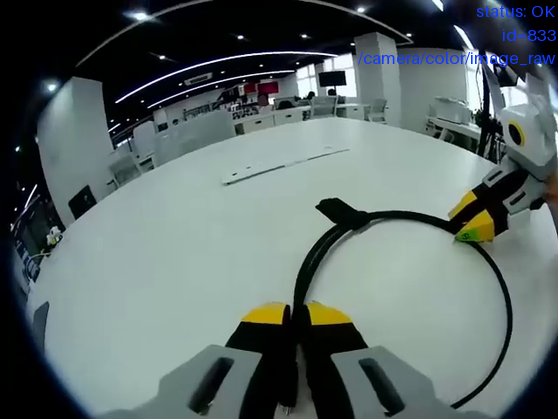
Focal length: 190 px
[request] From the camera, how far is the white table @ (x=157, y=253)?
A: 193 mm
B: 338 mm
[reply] A
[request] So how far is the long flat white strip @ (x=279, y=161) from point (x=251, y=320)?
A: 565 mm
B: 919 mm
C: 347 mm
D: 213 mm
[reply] C
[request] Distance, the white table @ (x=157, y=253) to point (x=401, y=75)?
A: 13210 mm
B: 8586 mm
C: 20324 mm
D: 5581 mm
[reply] D
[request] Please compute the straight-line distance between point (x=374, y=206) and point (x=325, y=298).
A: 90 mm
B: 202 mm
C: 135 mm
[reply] C
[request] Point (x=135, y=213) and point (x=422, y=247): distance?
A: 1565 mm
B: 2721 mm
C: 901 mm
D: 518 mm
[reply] D
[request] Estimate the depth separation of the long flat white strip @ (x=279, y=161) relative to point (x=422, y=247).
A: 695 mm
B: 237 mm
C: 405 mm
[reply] B
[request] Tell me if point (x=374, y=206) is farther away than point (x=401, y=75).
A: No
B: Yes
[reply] A
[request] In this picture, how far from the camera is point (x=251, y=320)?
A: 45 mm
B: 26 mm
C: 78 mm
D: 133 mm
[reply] C
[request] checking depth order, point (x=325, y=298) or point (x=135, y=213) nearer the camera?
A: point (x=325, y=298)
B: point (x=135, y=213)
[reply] A
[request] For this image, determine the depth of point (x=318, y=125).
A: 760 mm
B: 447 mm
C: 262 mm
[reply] A
